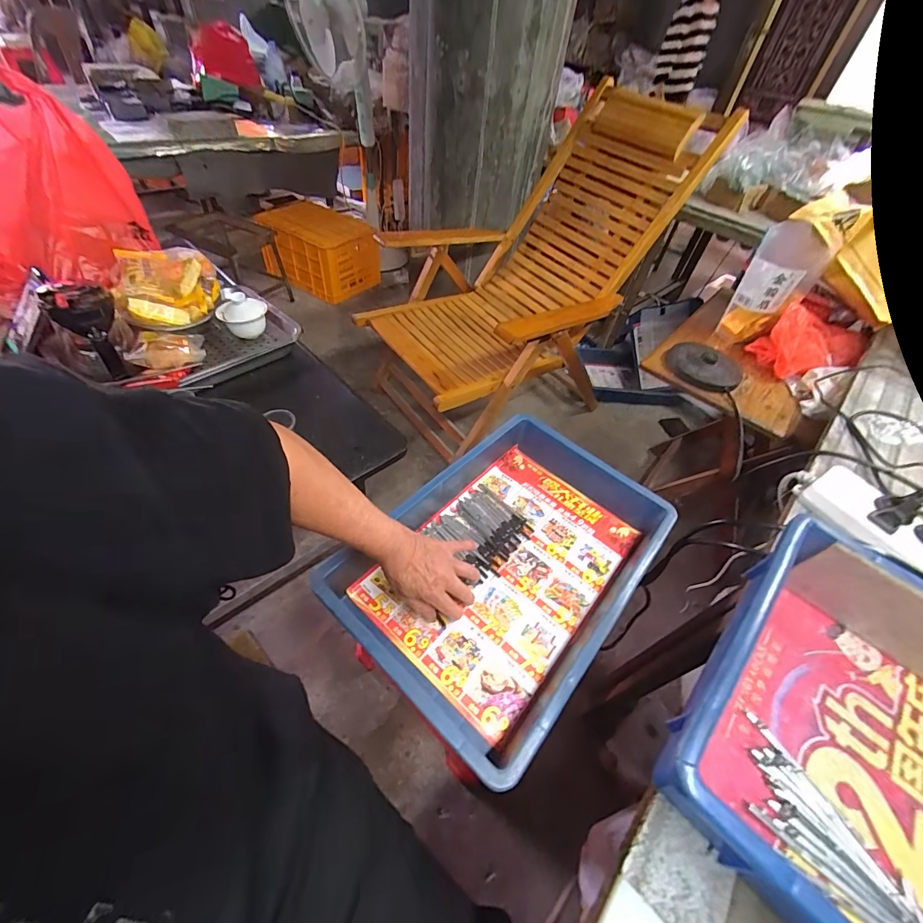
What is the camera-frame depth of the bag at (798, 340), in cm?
84.2
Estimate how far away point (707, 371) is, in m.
0.805
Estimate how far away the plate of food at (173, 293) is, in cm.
70.5
